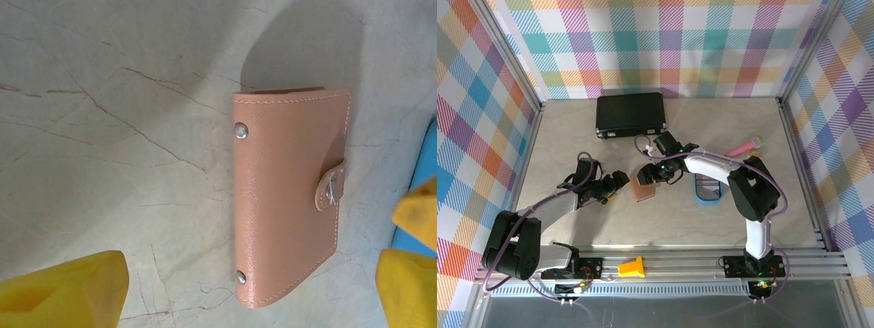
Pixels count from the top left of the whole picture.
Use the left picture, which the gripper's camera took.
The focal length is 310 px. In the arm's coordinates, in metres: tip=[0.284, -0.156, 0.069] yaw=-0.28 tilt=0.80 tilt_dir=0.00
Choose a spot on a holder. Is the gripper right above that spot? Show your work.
Holder: pixel (289, 196)
Where the gripper would land: (161, 212)
Error right in the image ≈ 0.054 m
Error up in the image ≈ -0.003 m
Image right, in the arm's axes = (cos(yaw), sin(yaw)) = (cos(-0.28), sin(-0.28)) = (0.961, -0.276)
Image up, in the arm's axes = (-sin(yaw), cos(yaw)) = (0.276, 0.961)
Move = error right × image right + error up × image up = 0.054 × (0.961, -0.276) + (-0.003) × (0.276, 0.961) = (0.051, -0.018) m
New position = tip + move = (0.284, -0.156) + (0.051, -0.018) = (0.335, -0.174) m
Distance to move = √(0.051² + (-0.018)²) = 0.054 m
Lined up (within 0.02 m)? 0.054 ≥ 0.02, so no
